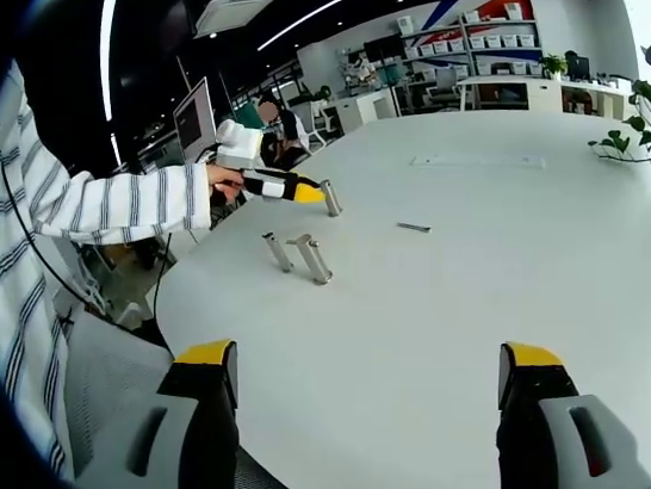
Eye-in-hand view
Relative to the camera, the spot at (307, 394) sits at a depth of 8.0 inches.
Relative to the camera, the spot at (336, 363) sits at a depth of 8.6 inches.
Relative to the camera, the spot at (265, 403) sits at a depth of 8.1 inches.
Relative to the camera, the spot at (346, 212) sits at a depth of 17.5 inches.
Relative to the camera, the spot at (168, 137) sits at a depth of 160.0 inches.
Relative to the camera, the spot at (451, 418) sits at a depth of 5.4 inches.
